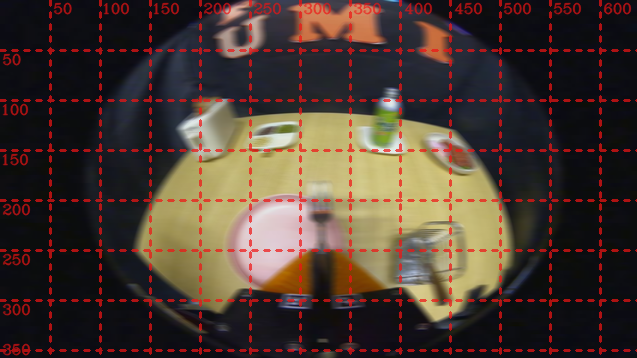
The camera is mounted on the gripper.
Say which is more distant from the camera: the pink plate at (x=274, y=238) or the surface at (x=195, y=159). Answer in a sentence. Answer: The surface at (x=195, y=159) is the more distant one.
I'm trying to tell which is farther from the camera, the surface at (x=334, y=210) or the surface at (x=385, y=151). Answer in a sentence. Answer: I'd go with the surface at (x=385, y=151).
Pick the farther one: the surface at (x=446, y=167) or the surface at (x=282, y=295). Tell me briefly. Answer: The surface at (x=446, y=167), by depth.
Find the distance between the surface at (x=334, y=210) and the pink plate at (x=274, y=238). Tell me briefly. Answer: ~127 millimeters
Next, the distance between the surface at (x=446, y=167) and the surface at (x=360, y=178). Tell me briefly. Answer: ~268 millimeters
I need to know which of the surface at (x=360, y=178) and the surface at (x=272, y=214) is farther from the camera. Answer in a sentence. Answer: The surface at (x=360, y=178) is the more distant one.
